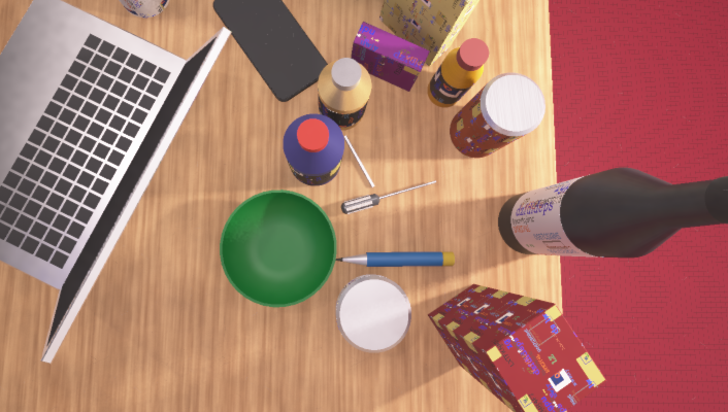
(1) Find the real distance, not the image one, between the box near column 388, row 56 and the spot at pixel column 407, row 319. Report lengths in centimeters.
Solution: about 29.6 centimetres
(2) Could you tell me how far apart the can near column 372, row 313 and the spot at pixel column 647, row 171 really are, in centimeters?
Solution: about 143.5 centimetres
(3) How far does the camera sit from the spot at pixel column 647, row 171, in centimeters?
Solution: about 159.7 centimetres
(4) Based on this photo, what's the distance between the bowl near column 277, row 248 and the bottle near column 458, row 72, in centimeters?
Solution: about 28.5 centimetres
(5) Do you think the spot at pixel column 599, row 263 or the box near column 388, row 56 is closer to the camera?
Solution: the box near column 388, row 56
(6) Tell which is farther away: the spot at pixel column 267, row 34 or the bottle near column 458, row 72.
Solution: the spot at pixel column 267, row 34
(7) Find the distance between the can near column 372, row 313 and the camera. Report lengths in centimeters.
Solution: about 52.5 centimetres
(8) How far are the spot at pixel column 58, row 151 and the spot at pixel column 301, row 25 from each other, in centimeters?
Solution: about 33.2 centimetres
